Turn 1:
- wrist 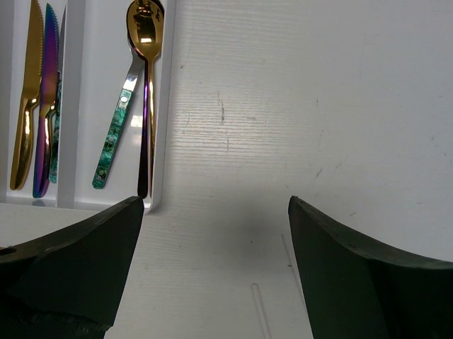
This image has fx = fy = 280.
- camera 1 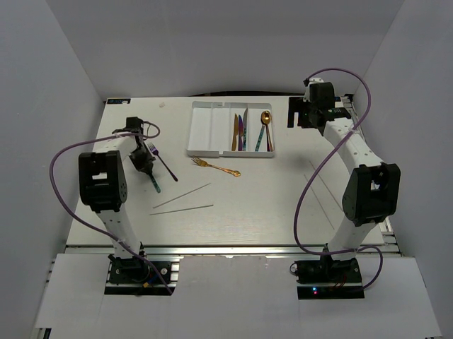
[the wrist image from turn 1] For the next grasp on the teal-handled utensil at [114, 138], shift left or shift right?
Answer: Left.
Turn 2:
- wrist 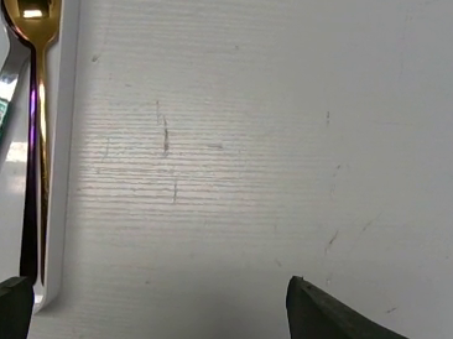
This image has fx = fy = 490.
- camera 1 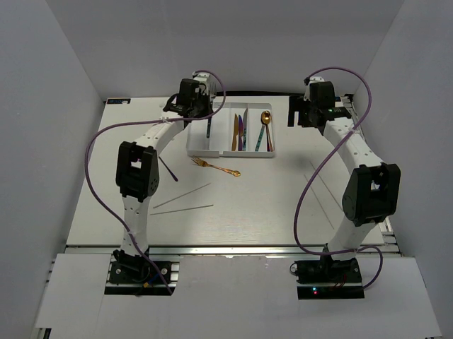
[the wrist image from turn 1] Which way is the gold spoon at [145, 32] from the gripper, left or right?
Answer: Left.
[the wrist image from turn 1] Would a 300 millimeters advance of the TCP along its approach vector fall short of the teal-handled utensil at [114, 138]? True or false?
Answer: False.
